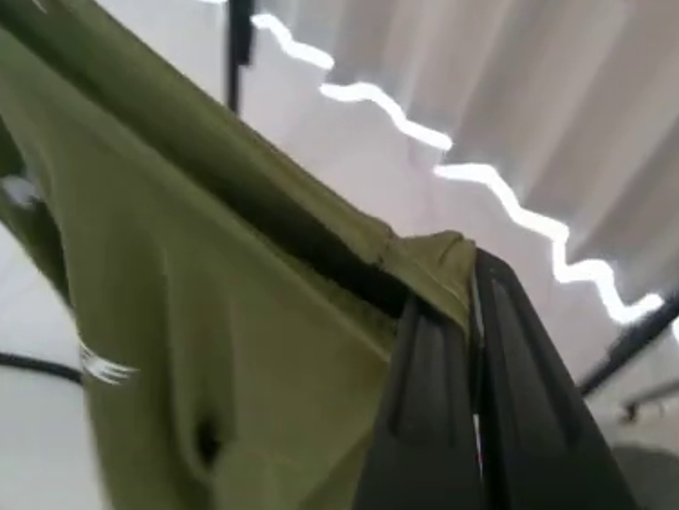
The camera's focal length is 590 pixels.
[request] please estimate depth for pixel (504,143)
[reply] 143 centimetres.
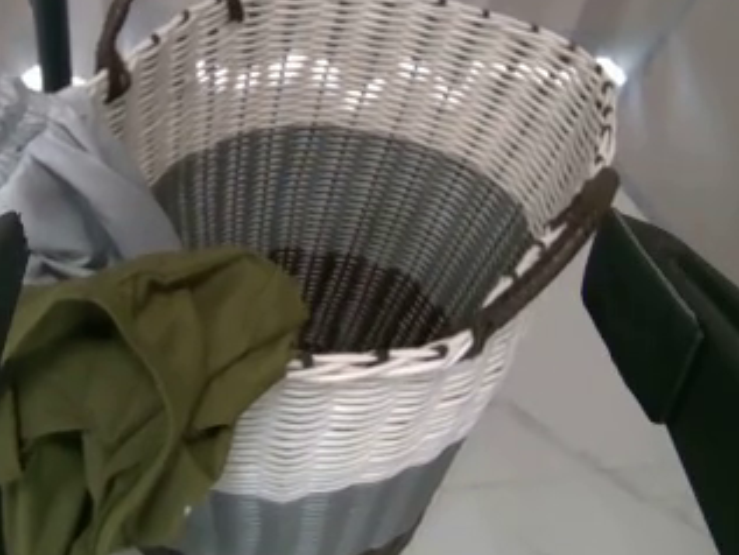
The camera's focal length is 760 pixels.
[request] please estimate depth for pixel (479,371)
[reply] 43 centimetres.
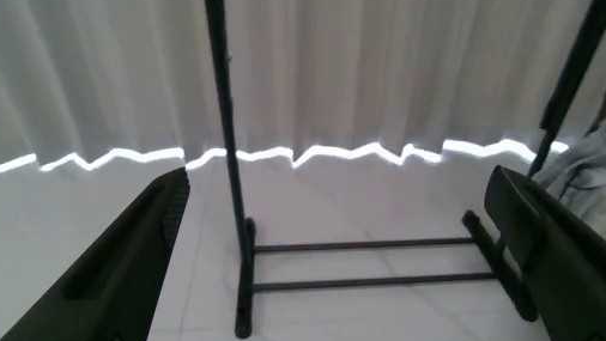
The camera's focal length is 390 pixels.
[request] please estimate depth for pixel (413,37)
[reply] 135 centimetres.
